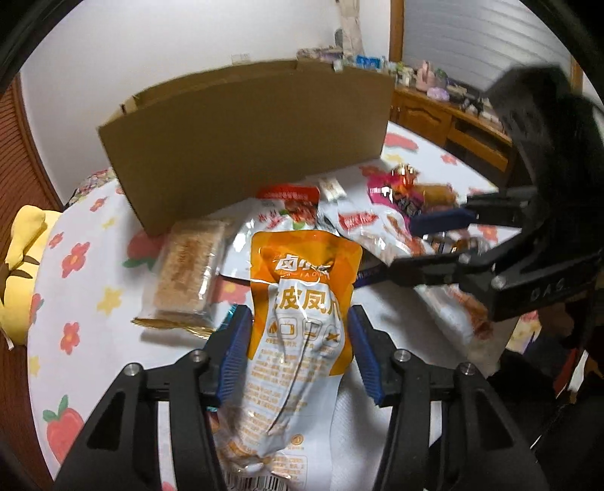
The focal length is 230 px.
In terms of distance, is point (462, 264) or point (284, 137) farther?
point (284, 137)

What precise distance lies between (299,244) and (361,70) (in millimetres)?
273

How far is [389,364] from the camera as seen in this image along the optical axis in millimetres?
72

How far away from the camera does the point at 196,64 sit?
1276mm

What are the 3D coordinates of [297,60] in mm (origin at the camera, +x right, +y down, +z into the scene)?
(-7, -354, 324)

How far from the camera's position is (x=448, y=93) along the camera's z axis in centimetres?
99.4

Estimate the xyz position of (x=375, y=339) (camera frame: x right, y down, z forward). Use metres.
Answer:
(0.030, 0.036, 0.086)

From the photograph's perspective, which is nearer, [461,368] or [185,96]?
[461,368]

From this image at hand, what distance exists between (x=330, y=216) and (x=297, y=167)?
0.087m

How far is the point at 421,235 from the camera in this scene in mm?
176

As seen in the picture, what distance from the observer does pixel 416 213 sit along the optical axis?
20.1 centimetres

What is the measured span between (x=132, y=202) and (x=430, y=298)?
24.3cm

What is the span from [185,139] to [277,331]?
0.153 m

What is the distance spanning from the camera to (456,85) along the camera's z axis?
1.021 m

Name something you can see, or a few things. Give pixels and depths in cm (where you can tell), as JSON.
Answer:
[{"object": "yellow plush", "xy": [19, 264]}, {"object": "open cardboard box", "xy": [248, 139], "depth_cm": 18.1}, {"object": "clear-wrapped biscuit pack", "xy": [188, 272]}]

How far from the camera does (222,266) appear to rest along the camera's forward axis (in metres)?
0.171

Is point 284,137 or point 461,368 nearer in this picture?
point 461,368

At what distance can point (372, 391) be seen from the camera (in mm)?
71
